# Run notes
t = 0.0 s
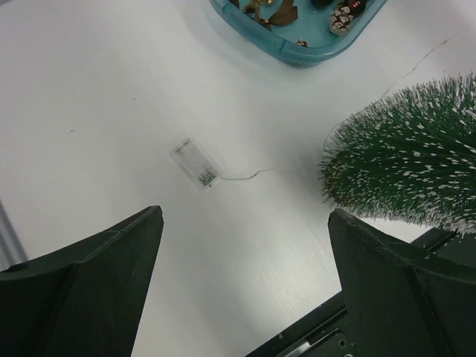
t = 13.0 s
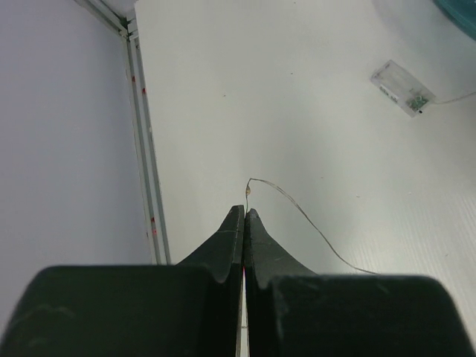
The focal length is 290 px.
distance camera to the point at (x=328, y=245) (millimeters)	385
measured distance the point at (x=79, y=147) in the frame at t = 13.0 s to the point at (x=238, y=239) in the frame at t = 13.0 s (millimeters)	425
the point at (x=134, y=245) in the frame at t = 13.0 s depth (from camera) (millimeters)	490
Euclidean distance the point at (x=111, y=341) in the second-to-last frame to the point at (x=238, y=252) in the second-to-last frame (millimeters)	342
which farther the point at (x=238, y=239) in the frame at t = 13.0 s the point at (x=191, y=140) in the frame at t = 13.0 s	point at (x=191, y=140) in the frame at t = 13.0 s
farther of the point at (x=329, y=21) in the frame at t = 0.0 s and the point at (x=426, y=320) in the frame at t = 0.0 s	point at (x=329, y=21) in the frame at t = 0.0 s
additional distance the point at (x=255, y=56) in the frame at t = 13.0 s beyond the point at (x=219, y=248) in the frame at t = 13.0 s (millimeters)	378
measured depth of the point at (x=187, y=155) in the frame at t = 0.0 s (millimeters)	457
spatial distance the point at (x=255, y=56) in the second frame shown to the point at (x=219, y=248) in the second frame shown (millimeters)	439
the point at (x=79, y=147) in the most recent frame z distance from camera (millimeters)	441
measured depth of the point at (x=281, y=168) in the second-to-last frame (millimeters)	454
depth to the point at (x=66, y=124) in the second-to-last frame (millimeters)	466
